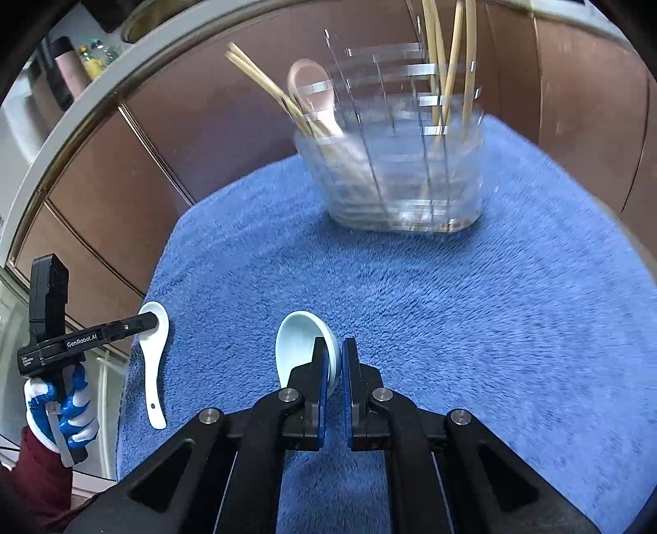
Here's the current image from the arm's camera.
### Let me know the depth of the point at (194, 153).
It's about 35.1 centimeters away.

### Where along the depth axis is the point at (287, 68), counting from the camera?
It's about 31.2 centimeters away.

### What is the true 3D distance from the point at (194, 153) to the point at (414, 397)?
approx 46.4 centimeters

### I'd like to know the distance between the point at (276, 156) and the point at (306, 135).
roughly 30.3 centimeters

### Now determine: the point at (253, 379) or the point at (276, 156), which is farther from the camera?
The point at (276, 156) is further away.

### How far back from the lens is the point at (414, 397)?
Estimated at 13.3 centimeters.

